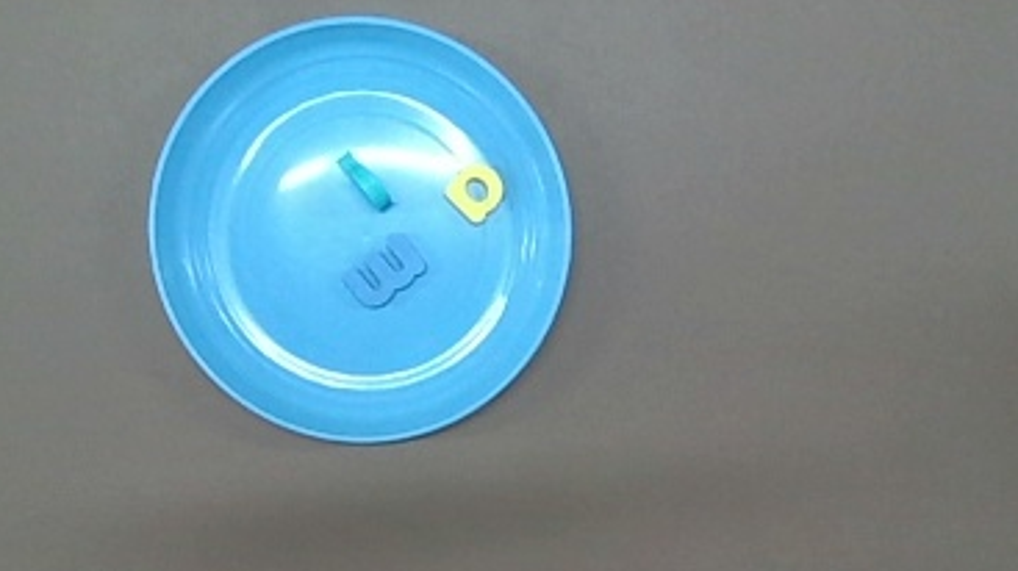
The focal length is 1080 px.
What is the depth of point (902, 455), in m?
0.555
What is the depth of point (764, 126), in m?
0.526
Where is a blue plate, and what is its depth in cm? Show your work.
Pixel: (253, 306)
Edge pixels: (241, 51), (478, 407)
Apparent size = √((478 - 241)² + (407 - 51)²) = 428 px
Physical size ≈ 19.7 cm
Depth = focal length · physical size / apparent size = 1080 · 19.7 / 428 = 49.7 cm
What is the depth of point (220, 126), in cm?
50.3
